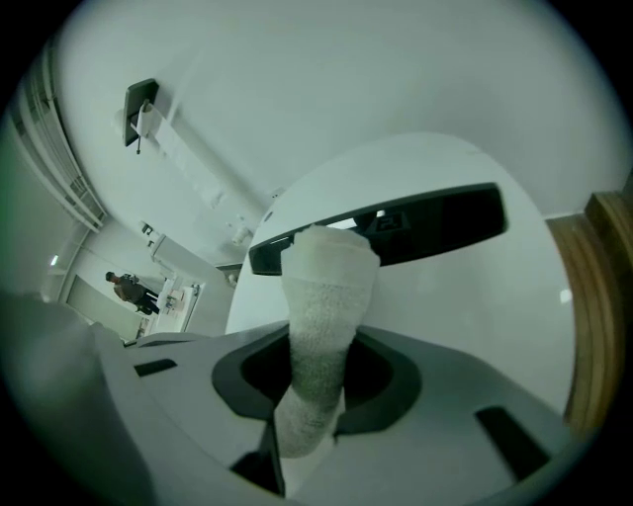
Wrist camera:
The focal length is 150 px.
Could you tell me how far apart the point at (x=219, y=150) and the rolled cloth at (x=321, y=325) really are? Answer in centimeters. Reply in plain English.
The actual distance between the point at (x=219, y=150) and the rolled cloth at (x=321, y=325) is close to 56.2 centimetres.
The point at (x=394, y=309) and the rolled cloth at (x=321, y=325): which one is nearer to the camera? Reply in plain English.
Between the point at (x=394, y=309) and the rolled cloth at (x=321, y=325), the one closer to the camera is the rolled cloth at (x=321, y=325).
the camera and the point at (x=222, y=190) less than 30 centimetres apart? True or false?
False
quick check: the point at (x=262, y=214) or the point at (x=219, y=150) closer to cam? Reply in plain English.
From the camera's viewpoint, the closer of the point at (x=262, y=214) and the point at (x=219, y=150) is the point at (x=219, y=150).
Find the depth of the point at (x=307, y=126). Answer in centimeters. Reply in plain English.
The point at (x=307, y=126) has a depth from the camera of 28.1 centimetres.
Answer this for the image: the point at (x=371, y=198) closer to the camera than the point at (x=280, y=307)? True or false?
True
Please compute the straight-line distance between the point at (x=307, y=126) and the point at (x=394, y=309). Answer in centimeters. Reply in plain English.
The real-world distance between the point at (x=307, y=126) and the point at (x=394, y=309) is approximately 38.4 centimetres.
Please compute the straight-line distance between the point at (x=222, y=190) and the point at (x=280, y=307). Answer in centimeters. Reply in plain English.
The vector from the point at (x=222, y=190) to the point at (x=280, y=307) has a length of 46.8 centimetres.
